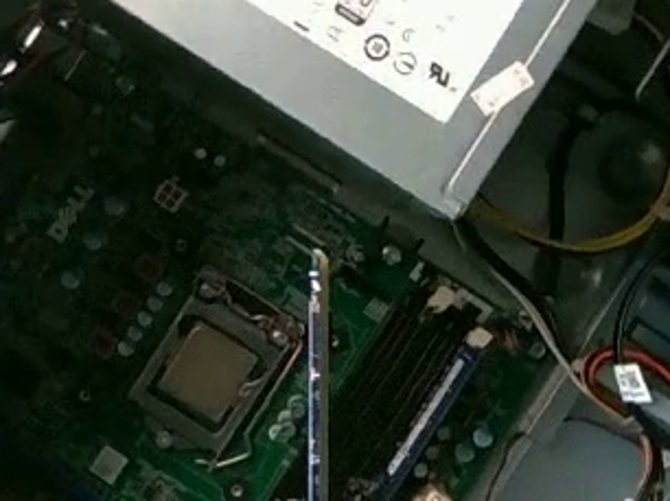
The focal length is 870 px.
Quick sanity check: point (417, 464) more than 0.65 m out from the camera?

No.

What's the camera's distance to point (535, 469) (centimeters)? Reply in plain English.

Point (535, 469) is at a depth of 39.2 cm.

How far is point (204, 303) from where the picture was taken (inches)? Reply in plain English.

The distance between the lens and point (204, 303) is 14.0 in.

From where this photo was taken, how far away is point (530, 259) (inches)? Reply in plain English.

Point (530, 259) sits 14.9 in from the camera.

